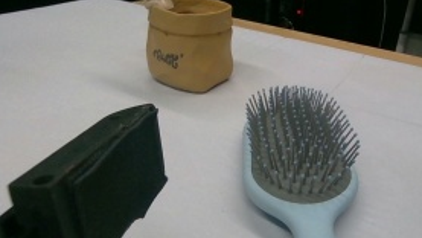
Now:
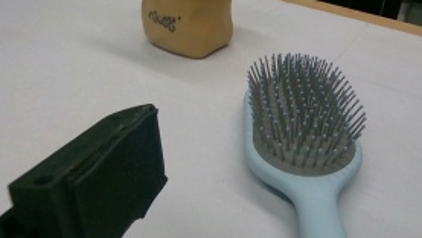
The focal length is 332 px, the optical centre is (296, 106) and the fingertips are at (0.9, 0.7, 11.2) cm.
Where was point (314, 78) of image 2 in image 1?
[310, 109]
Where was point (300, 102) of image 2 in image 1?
[296, 132]
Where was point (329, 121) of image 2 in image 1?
[324, 149]
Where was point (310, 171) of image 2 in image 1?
[306, 198]
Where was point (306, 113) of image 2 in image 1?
[302, 142]
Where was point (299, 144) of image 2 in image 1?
[295, 172]
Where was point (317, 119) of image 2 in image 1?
[312, 148]
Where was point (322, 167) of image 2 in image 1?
[318, 194]
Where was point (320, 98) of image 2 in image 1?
[315, 127]
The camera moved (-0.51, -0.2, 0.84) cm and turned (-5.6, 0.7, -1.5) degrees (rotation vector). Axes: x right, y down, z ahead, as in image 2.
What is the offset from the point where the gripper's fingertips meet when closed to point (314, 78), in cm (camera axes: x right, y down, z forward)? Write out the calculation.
Same point in image 1: (310, 109)
Lens distortion: small
Corrected for the turn = (310, 109) rotated by (5.6, -0.7, 1.5) degrees = (306, 77)
Shift in x = 306 - 314 = -8 px, too small to triangulate
Estimated depth ≈ 22.5 cm
Right of the camera = (x - centre x) * depth / focal length = (314 - 296) * 22.5 / 332 = 1.2 cm
Down from the camera = (y - centre y) * depth / focal length = (78 - 106) * 22.5 / 332 = -1.9 cm
From the fingertips = (right, down, depth) - fingertips = (1.2, -1.9, 22.5) - (0.9, 0.7, 11.2) = (0.3, -2.6, 11.3) cm
If I closed now, would that point be between the fingertips? no
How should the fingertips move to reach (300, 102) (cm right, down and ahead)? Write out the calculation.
Same point in image 1: (296, 132)
Lens distortion: small
Corrected for the turn = (296, 132) rotated by (5.6, -0.7, 1.5) degrees = (292, 99)
Shift in x = 292 - 300 = -8 px, too small to triangulate
Estimated depth ≈ 20.3 cm
Right of the camera = (x - centre x) * depth / focal length = (300 - 296) * 20.3 / 332 = 0.2 cm
Down from the camera = (y - centre y) * depth / focal length = (102 - 106) * 20.3 / 332 = -0.2 cm
From the fingertips = (right, down, depth) - fingertips = (0.2, -0.2, 20.3) - (0.9, 0.7, 11.2) = (-0.7, -0.9, 9.1) cm
If I closed now, would that point be between the fingertips? no
